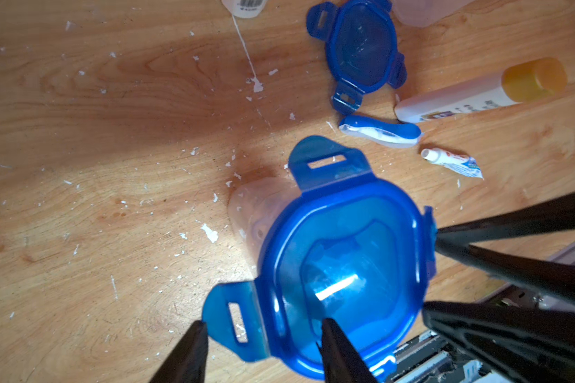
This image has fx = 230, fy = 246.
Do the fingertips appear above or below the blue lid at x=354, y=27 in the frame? below
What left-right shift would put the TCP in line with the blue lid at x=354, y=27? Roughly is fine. right 4 inches
